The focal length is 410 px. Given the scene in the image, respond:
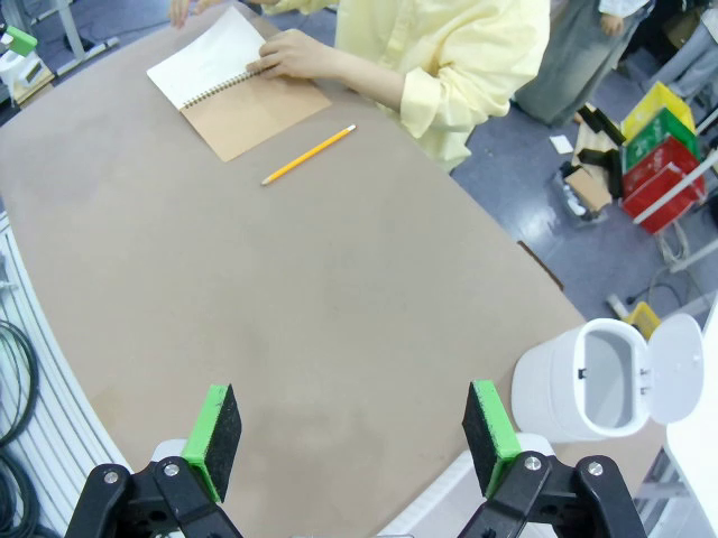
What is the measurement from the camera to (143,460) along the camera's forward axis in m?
0.389

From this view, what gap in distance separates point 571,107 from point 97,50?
2664mm

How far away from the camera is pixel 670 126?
5.531 feet

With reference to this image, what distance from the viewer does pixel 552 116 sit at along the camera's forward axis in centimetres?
197.6

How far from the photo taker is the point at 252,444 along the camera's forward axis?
42.2cm

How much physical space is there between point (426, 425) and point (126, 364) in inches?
14.52

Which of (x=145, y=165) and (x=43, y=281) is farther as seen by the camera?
(x=145, y=165)

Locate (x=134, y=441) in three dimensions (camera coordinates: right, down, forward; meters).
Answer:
(-0.261, 0.187, 0.395)

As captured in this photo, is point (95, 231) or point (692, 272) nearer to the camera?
point (95, 231)

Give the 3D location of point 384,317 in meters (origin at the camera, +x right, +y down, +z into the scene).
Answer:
(0.029, 0.048, 0.505)

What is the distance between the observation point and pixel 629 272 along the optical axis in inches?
69.68

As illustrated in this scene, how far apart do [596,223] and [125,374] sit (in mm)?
2092

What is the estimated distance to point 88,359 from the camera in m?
0.418

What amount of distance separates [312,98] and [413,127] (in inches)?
6.80

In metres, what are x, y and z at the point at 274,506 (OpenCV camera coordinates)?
(-0.096, 0.252, 0.399)

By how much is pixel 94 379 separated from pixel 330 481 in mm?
307

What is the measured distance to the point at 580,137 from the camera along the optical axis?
82.46 inches

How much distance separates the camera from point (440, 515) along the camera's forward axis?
0.422 meters

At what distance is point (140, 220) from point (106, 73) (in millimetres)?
367

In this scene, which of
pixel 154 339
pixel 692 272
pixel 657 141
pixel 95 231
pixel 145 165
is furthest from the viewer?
pixel 692 272

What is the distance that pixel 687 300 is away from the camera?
5.872ft

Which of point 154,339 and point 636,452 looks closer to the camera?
point 154,339

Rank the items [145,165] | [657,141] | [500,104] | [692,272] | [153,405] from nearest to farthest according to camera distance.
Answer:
[153,405] → [145,165] → [500,104] → [657,141] → [692,272]
